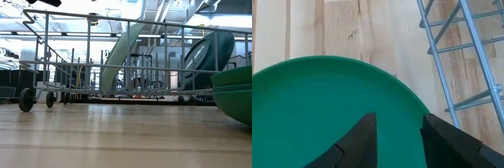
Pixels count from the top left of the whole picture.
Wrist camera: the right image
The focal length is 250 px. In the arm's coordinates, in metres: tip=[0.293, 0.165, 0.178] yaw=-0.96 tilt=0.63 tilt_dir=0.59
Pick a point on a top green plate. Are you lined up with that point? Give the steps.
Top green plate: pixel (285, 120)
Spot straight below the gripper: (386, 140)
Error right in the picture ≈ -0.109 m
Error up in the picture ≈ 0.021 m
Picture right, in the arm's axes = (cos(yaw), sin(yaw)) = (cos(-0.96), sin(-0.96)) = (0.574, -0.819)
Picture up, in the arm's axes = (-sin(yaw), cos(yaw)) = (0.819, 0.574)
Move = error right × picture right + error up × picture up = -0.109 × (0.574, -0.819) + 0.021 × (0.819, 0.574) = (-0.045, 0.101) m
Goal = tip + move = (0.293, 0.165) + (-0.045, 0.101) = (0.248, 0.266) m
Distance to move = √((-0.045)² + 0.101²) = 0.111 m
Lined up (within 0.02 m)? 0.111 ≥ 0.02, so no
